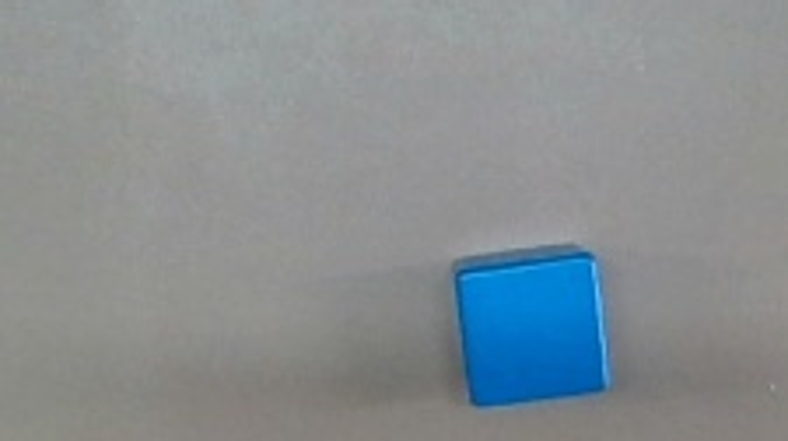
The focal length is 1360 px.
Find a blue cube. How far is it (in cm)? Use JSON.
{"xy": [530, 306], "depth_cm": 47.7}
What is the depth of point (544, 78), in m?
0.506
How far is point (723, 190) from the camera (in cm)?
51.6
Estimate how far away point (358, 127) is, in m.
0.509
